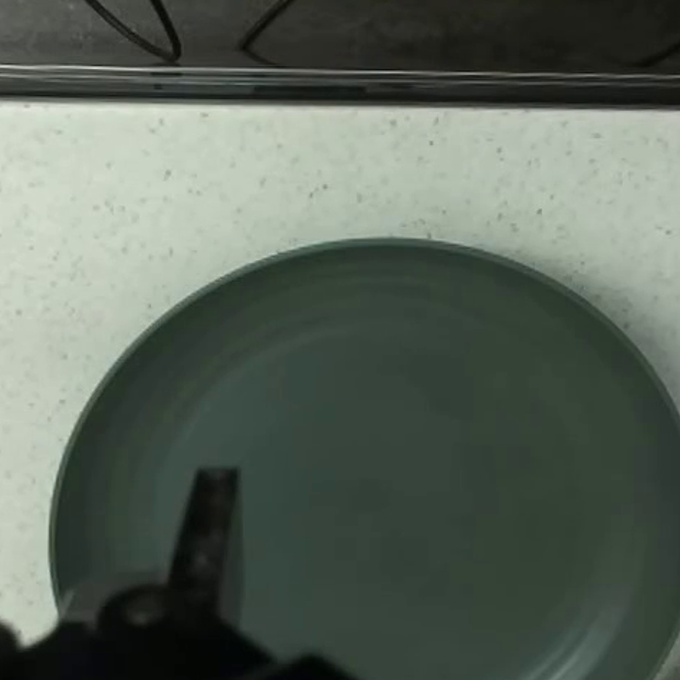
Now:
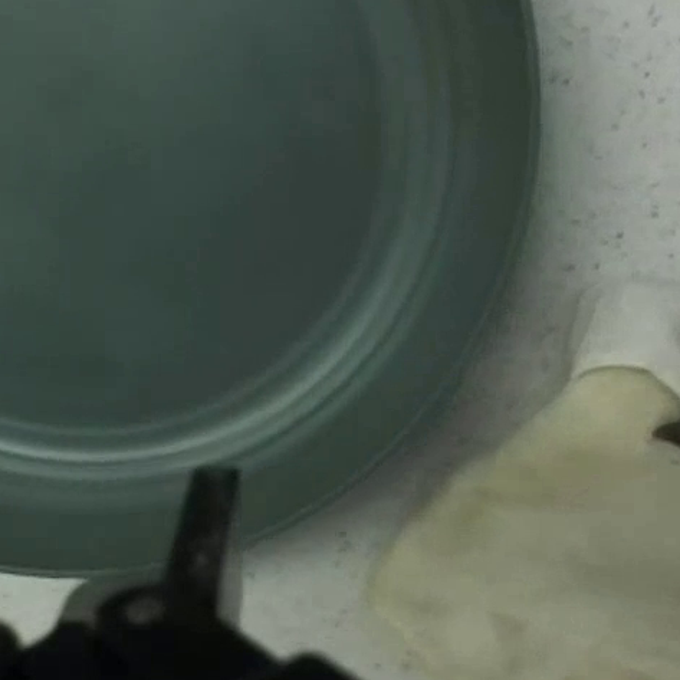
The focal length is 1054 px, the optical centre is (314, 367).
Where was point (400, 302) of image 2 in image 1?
[612, 599]
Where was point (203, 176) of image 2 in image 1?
[465, 538]
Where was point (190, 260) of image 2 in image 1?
[462, 591]
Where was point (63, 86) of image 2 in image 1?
[366, 500]
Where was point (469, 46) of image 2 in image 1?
[641, 441]
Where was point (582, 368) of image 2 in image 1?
out of view
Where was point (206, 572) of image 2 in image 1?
on the gripper
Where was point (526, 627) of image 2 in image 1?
out of view
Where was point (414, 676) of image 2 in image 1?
out of view
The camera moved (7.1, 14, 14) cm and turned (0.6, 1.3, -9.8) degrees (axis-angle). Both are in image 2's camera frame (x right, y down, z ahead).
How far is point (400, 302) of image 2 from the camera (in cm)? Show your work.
Same point in image 1: (612, 599)
Lens distortion: small
Corrected for the turn = (612, 599) rotated by (-0.6, -1.3, 9.8) degrees = (543, 654)
Parallax in y = 654 - 302 = 352 px
Pixels from centre = 654 - 367 = 287 px
Depth = (focal length * move down - pixels from centre * move ahead) / parallax = (1054 * 14 - 287 * 14) / 352 = (14756 - 4018) / 352 = 10738 / 352 = 30.5 cm
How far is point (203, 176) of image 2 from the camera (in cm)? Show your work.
Same point in image 1: (465, 538)
Lens distortion: small
Corrected for the turn = (465, 538) rotated by (-0.6, -1.3, 9.8) degrees = (409, 570)
Parallax in y = 570 - 176 = 394 px
Pixels from centre = 570 - 367 = 203 px
Depth = (focal length * move down - pixels from centre * move ahead) / parallax = (1054 * 14 - 203 * 14) / 394 = (14756 - 2842) / 394 = 11914 / 394 = 30.2 cm
